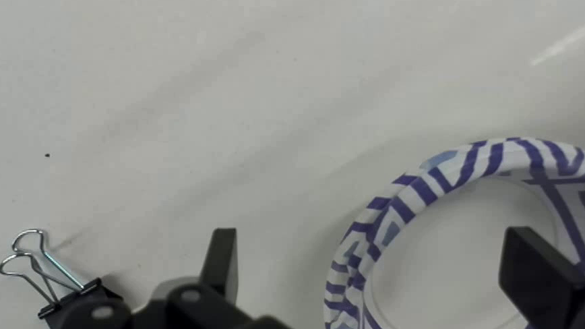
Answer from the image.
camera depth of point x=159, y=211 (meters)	0.228
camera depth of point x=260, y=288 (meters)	0.251
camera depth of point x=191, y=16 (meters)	0.202
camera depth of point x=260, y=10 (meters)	0.205
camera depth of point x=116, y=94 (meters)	0.207
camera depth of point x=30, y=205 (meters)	0.218
